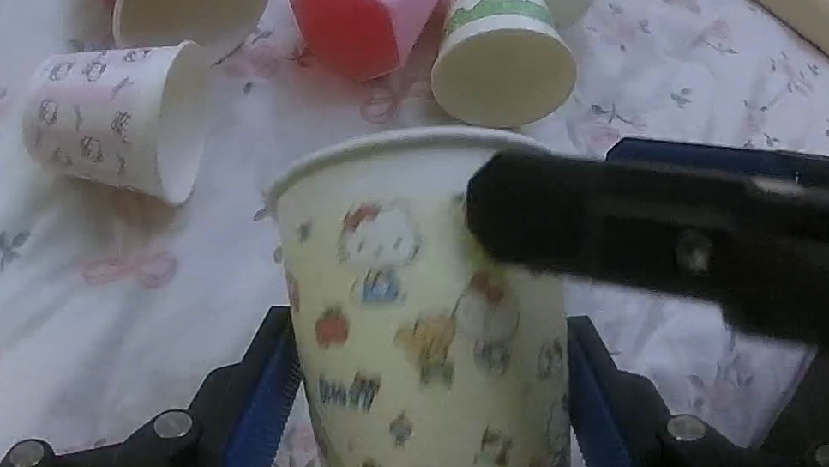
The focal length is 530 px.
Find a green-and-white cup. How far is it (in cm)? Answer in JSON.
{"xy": [501, 38], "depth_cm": 23.7}
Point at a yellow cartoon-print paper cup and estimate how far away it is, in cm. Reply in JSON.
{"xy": [426, 335], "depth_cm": 8.0}
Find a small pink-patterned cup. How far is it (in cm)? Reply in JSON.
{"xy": [111, 118], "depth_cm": 17.3}
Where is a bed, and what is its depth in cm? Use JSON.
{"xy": [22, 291], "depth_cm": 18.3}
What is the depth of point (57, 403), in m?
0.163
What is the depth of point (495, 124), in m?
0.287
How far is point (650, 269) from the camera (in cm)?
6.7
